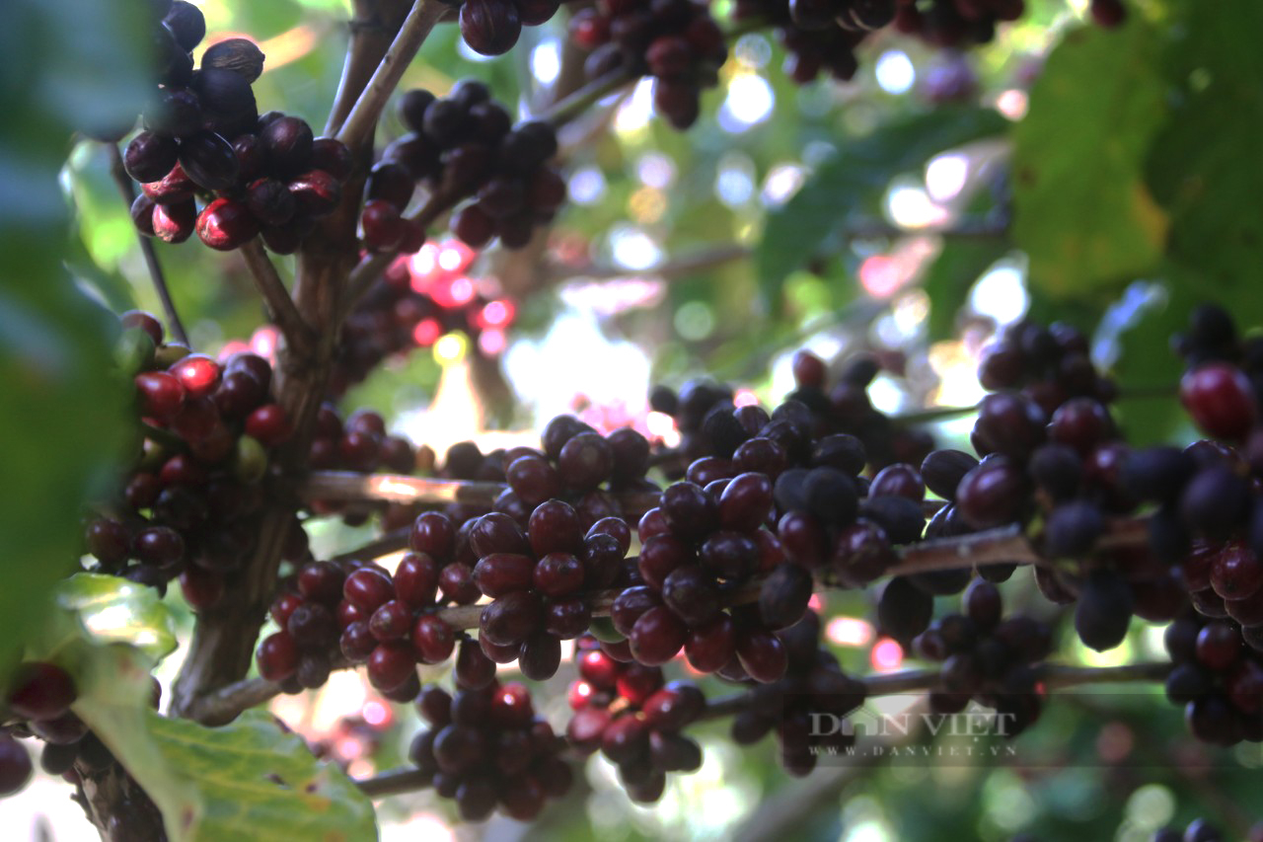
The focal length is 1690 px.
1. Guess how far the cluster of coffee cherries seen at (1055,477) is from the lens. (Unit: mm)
322 millimeters
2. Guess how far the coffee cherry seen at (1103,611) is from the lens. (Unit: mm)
327 millimeters
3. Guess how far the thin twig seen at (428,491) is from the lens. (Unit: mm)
427 millimeters
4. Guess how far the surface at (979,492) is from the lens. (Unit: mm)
329 millimeters
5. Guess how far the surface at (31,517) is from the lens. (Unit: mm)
278 millimeters
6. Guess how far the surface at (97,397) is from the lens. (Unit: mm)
281 millimeters
